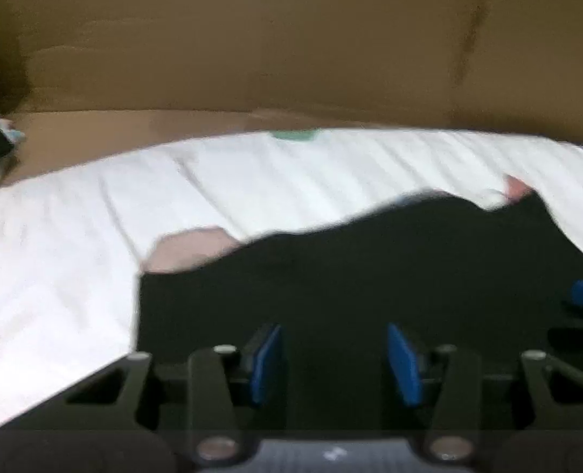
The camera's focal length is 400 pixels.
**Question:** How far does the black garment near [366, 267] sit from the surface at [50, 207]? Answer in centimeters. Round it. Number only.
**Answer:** 26

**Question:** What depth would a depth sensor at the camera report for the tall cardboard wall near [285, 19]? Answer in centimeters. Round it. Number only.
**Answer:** 37

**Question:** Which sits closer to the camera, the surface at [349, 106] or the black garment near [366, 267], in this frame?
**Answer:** black garment near [366, 267]

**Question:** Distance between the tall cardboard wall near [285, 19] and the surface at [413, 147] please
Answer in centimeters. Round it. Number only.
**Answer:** 19

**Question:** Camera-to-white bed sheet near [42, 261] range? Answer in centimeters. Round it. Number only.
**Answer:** 26

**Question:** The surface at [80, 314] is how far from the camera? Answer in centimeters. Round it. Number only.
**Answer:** 24

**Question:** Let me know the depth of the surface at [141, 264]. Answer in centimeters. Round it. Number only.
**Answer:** 27

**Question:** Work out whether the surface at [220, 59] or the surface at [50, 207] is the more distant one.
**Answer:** surface at [220, 59]

